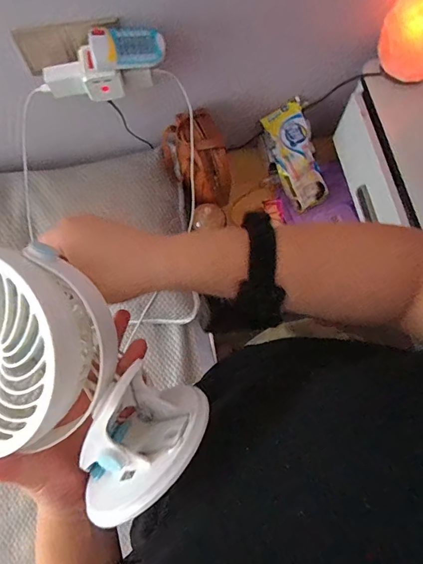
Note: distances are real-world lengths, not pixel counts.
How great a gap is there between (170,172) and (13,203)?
0.339 meters

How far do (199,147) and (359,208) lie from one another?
0.346 metres

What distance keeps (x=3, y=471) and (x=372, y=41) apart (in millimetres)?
860

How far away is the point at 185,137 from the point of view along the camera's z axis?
2.638ft

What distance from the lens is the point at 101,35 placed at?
627mm

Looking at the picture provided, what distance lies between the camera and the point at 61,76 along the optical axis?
65.7cm

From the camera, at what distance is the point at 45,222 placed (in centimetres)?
81.6

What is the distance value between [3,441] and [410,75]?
0.824 m

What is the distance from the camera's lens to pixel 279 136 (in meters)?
0.897

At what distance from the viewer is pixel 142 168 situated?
0.862m

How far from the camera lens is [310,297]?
0.329 metres

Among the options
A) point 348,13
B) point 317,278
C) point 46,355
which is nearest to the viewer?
point 46,355

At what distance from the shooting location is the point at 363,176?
2.600ft

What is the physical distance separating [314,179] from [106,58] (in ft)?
1.638

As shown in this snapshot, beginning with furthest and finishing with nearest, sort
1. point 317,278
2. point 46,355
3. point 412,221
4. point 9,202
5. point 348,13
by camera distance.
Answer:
point 9,202 → point 348,13 → point 412,221 → point 317,278 → point 46,355

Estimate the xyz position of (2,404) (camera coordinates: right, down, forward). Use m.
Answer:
(-0.125, 0.073, 0.237)

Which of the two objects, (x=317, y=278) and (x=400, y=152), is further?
(x=400, y=152)

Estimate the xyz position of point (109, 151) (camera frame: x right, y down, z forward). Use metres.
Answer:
(-0.225, -0.286, 0.877)

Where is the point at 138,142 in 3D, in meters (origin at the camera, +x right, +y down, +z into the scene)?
(-0.162, -0.311, 0.889)

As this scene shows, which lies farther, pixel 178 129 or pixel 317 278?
pixel 178 129

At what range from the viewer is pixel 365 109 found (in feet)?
2.511

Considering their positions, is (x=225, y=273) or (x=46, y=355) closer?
(x=46, y=355)

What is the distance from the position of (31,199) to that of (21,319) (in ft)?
2.235
